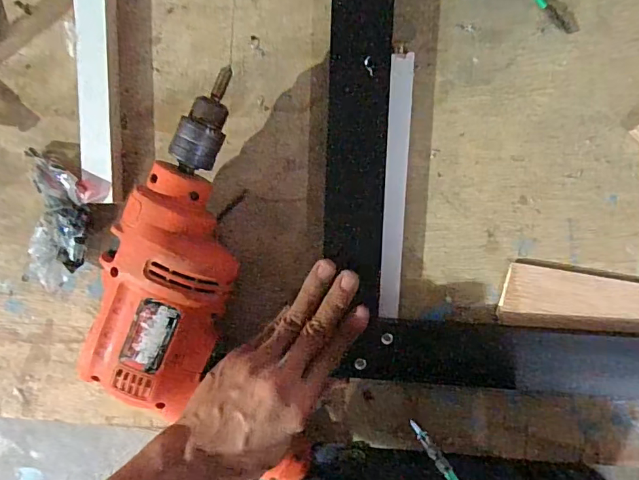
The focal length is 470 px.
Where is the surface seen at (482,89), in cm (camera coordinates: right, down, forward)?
(12.3, -11.4, 35.9)

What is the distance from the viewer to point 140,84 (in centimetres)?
38.2

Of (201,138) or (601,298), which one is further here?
(601,298)

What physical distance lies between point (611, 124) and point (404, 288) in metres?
0.195

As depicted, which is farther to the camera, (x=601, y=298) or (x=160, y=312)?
(x=601, y=298)

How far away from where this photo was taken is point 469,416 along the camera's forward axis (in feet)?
1.244

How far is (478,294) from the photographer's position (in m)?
0.371

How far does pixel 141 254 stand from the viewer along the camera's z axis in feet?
1.048

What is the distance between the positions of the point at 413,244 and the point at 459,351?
0.305 feet

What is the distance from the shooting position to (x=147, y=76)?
38.0 cm

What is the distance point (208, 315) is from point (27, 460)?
53.76 inches

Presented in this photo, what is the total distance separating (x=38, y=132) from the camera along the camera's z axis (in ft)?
1.281

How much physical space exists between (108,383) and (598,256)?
37.6 cm

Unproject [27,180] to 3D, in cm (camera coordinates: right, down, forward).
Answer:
(-24.2, -5.0, 39.2)

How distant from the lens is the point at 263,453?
0.314 m

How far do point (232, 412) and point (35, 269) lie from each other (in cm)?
21.2

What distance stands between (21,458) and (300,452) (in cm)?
133.6

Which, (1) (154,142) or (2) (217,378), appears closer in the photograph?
(2) (217,378)

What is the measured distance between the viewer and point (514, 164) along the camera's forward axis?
0.362m

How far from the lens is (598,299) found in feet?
1.177

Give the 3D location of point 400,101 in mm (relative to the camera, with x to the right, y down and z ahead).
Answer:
(60, -103, 353)
